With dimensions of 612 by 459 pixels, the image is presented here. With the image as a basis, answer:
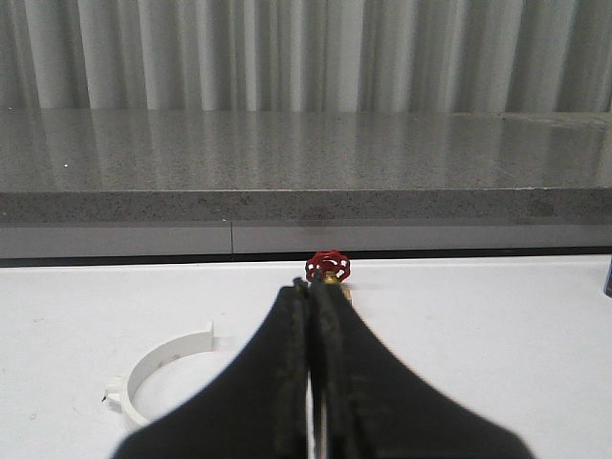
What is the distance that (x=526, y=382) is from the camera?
39.9 cm

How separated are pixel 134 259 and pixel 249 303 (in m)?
0.182

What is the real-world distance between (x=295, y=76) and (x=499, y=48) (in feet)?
1.602

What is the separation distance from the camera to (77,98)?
44.48 inches

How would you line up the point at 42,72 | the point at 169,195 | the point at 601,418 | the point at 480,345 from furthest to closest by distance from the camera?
the point at 42,72 > the point at 169,195 > the point at 480,345 > the point at 601,418

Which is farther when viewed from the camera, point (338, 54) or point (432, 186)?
point (338, 54)

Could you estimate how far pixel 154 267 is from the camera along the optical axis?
23.04 inches

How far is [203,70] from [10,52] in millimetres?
437

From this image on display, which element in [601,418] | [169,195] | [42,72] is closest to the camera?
[601,418]

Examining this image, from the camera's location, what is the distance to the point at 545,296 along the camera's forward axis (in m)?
0.529

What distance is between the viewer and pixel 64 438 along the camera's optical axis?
0.338 meters

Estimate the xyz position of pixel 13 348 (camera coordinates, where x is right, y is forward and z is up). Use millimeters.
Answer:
(-268, 433, -129)

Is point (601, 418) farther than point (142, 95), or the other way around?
point (142, 95)

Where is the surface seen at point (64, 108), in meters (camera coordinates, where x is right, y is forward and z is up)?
(-0.575, 1.123, 0.237)

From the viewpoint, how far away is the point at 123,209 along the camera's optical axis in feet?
1.839

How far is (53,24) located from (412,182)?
0.919m

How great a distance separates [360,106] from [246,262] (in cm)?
67.7

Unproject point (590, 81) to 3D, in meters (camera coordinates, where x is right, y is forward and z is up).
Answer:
(0.702, 1.170, 0.313)

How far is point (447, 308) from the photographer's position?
0.507m

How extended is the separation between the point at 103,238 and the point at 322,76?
28.44 inches

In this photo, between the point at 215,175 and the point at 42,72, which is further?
the point at 42,72

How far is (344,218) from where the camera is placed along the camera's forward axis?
0.587 metres

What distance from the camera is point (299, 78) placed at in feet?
3.627
